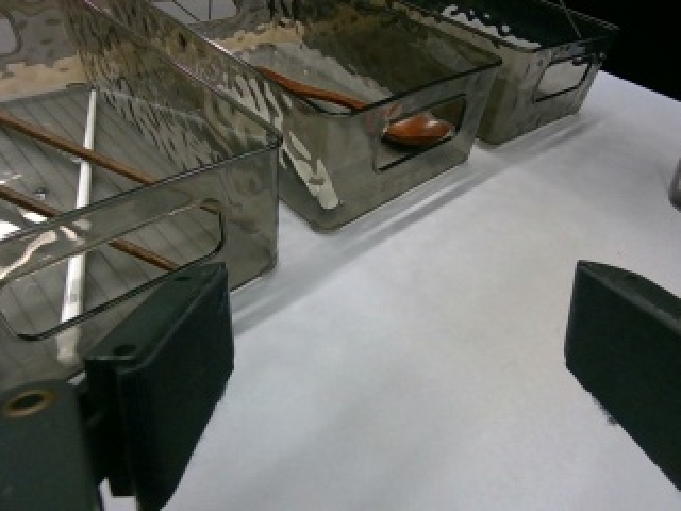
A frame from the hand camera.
**Is distance camera to the point at column 496, row 403 smaller than 40 cm?**
Yes.

**distance from camera to the point at column 554, row 265?**
27 cm.

**Find the depth of the point at column 665, row 411.**
7 cm.

**Does the camera see the point at column 173, row 20 at a greater distance than the point at column 409, row 343?**
Yes.

**Depth-wise, which is further back, the point at column 39, row 316 or the point at column 371, row 267?**
The point at column 371, row 267.

